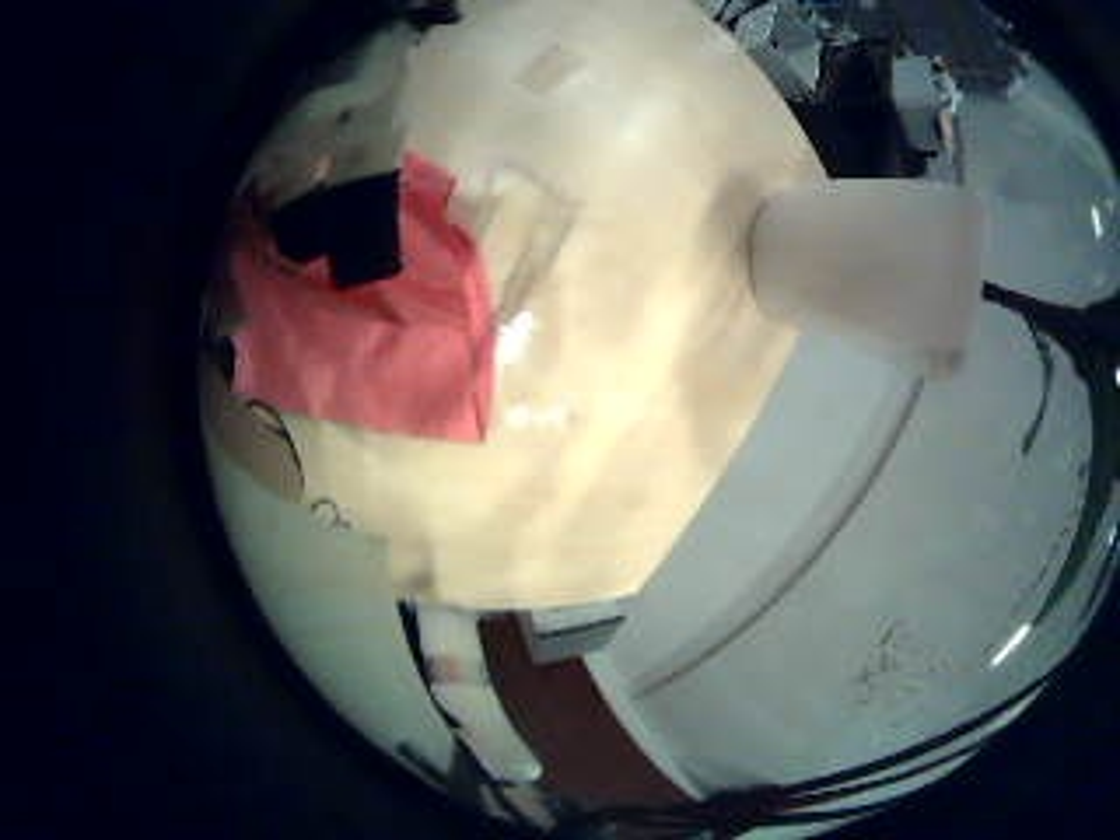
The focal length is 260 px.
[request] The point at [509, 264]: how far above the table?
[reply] 0.000 m
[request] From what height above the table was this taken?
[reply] 0.198 m
